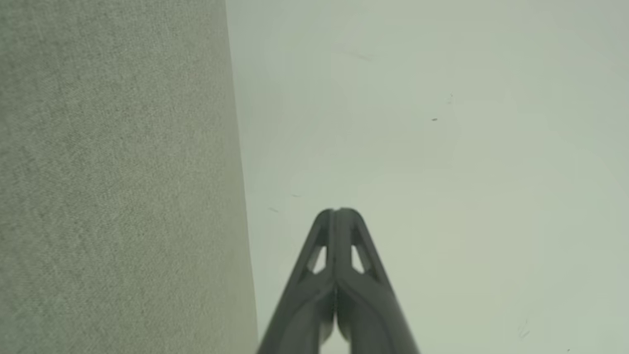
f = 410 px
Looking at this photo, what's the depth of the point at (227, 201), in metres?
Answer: 0.355
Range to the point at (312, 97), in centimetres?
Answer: 57.2
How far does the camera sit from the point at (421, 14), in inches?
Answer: 19.7
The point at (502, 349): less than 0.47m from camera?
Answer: No.
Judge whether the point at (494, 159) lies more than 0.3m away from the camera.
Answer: Yes.
